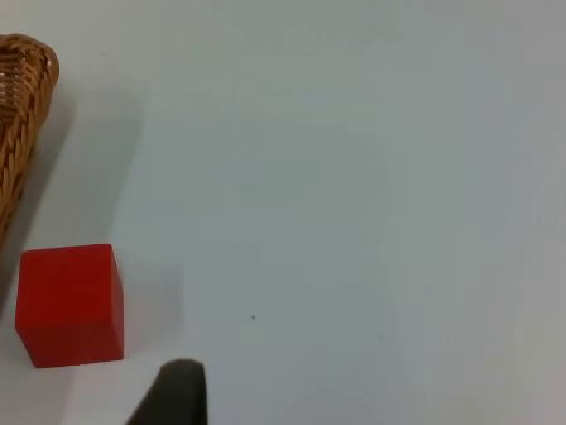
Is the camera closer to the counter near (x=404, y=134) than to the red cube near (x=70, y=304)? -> no
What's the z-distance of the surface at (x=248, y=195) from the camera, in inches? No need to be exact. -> 20 in
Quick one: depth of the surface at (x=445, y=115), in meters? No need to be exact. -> 0.56 m
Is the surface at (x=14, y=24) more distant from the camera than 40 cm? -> yes
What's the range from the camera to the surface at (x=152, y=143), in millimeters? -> 537 mm
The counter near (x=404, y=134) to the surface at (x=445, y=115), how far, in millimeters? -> 36 mm
